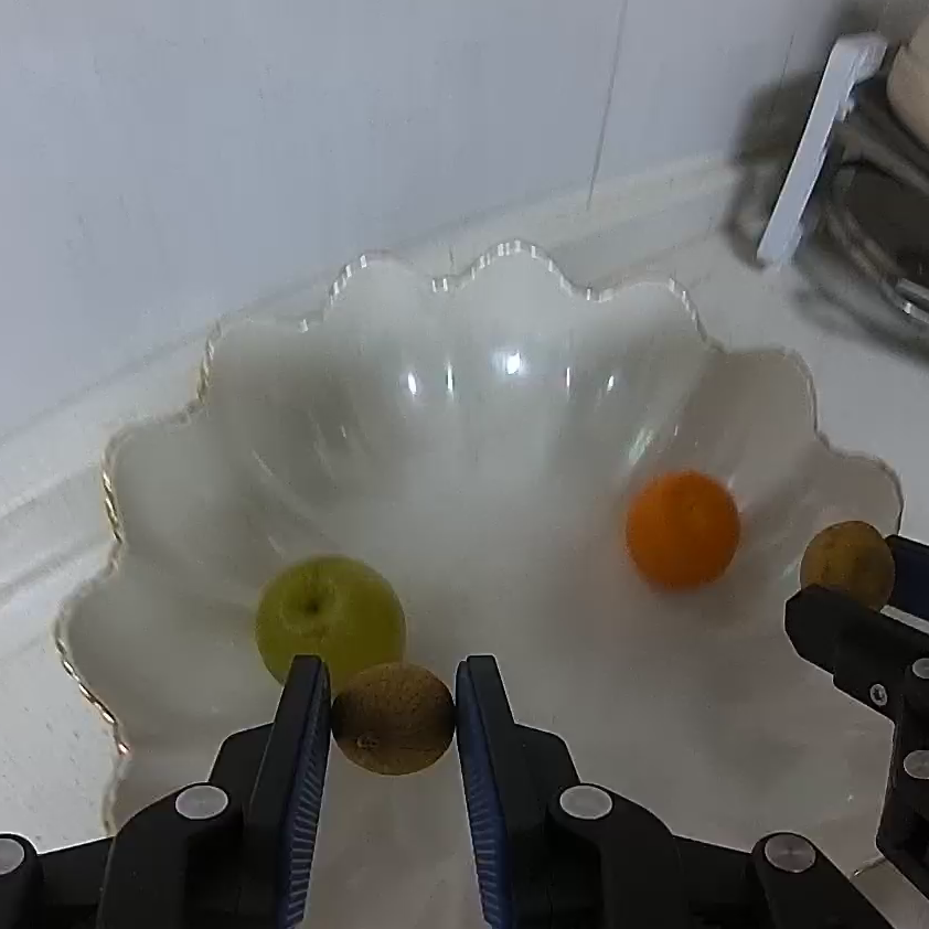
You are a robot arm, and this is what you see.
If the orange fruit seen at (684,526) were pushed directly away from the green fruit seen at (329,607), would it move to the left or right in the image?
1. right
2. left
1.
To guard the orange fruit seen at (684,526) against a sideways collision with the green fruit seen at (329,607), on which side of the orange fruit seen at (684,526) should a bumper go, right or left?
1. right
2. left
2.
